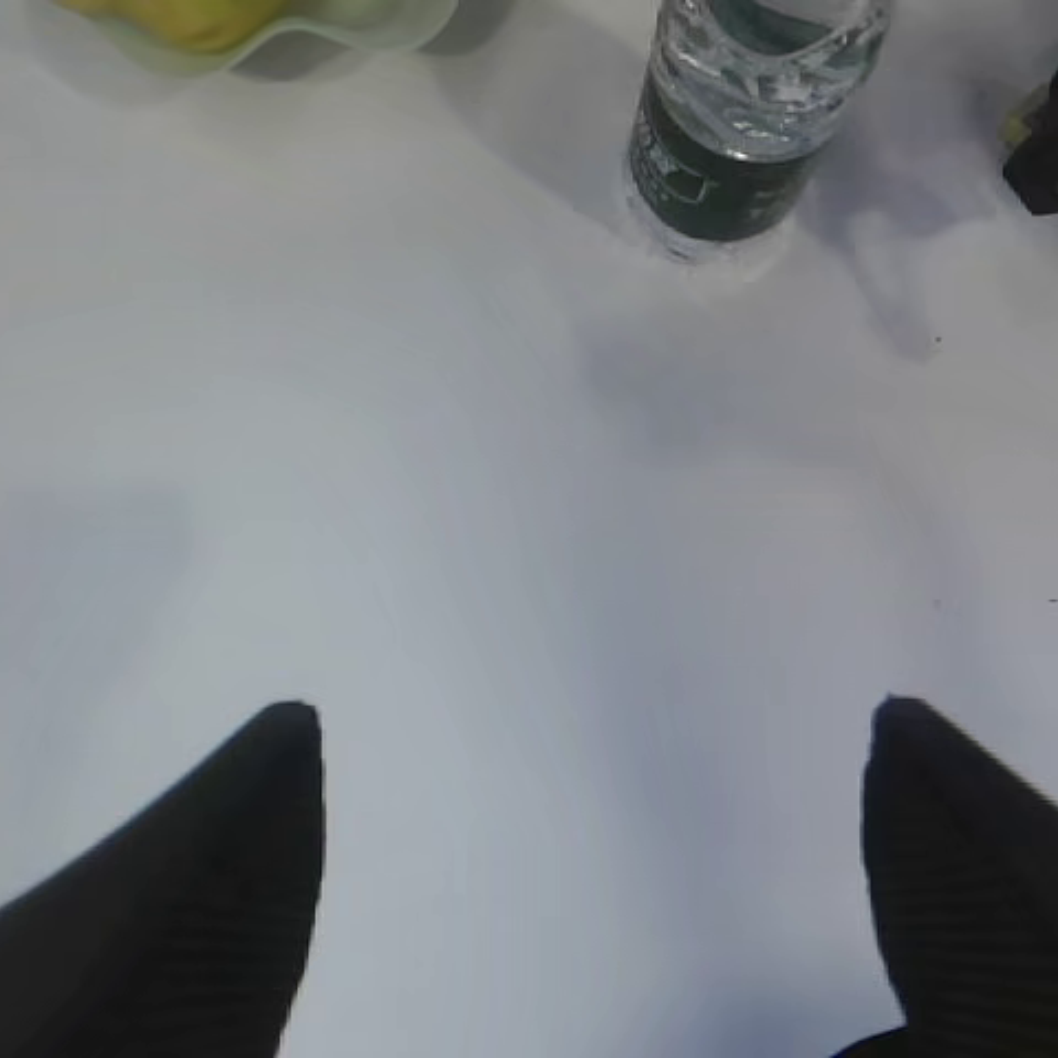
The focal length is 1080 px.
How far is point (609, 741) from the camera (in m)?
0.355
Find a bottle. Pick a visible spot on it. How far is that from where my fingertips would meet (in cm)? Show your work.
Where the fingertips would meet: pixel (593, 779), depth ≈ 12.0 cm
Bottle: pixel (752, 78), depth ≈ 28.3 cm
Forward = object depth − fingertip depth = 28.3 − 12.0 = 16.3 cm
Right of the fingertips ≈ 4.4 cm
Down from the fingertips ≈ -14.0 cm
Total distance = √(forward² + right² + down²) = √(16.3² + 4.4² + (-14.0)²) = 21.9 cm
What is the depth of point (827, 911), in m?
0.351
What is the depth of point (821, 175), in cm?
40.1
